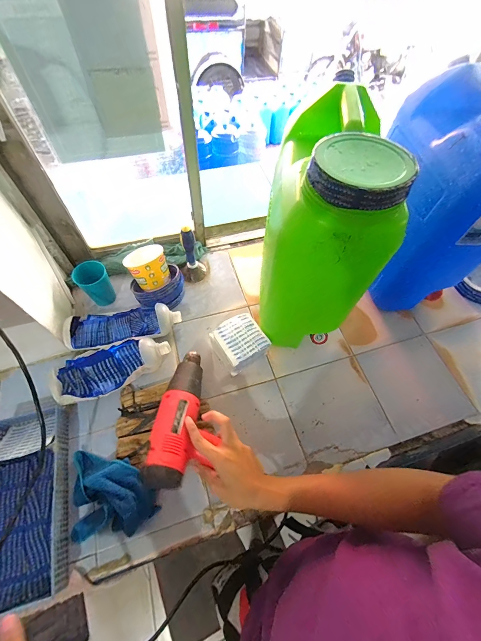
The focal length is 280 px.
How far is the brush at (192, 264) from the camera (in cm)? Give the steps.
Edges: (188, 226), (193, 283)
Actual span parallel to the image plane: about 14.1 cm
Span in pixels = sqrt((193 - 188)^2 + (283 - 226)^2) = 57 px
Depth = focal length * actual span / span in pixels = 280 * 14.1 / 57 = 69.3 cm
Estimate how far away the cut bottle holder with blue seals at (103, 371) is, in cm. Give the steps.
Edges: (50, 389), (171, 349)
Actual span parallel to the image plane: about 26.9 cm
Span in pixels = sqrt((171 - 50)^2 + (389 - 349)^2) = 127 px
Depth = focal length * actual span / span in pixels = 280 * 26.9 / 127 = 59.3 cm
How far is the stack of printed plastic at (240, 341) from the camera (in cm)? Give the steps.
Edges: (218, 357), (259, 326)
Actual span parallel to the image plane: about 11.6 cm
Span in pixels = sqrt((259 - 218)^2 + (357 - 326)^2) = 51 px
Depth = focal length * actual span / span in pixels = 280 * 11.6 / 51 = 63.7 cm
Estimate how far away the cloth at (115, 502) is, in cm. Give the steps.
Edges: (79, 450), (79, 543)
Actual span parallel to the image plane: about 16.5 cm
Span in pixels = 543 - 450 = 93 px
Depth = focal length * actual span / span in pixels = 280 * 16.5 / 93 = 49.7 cm
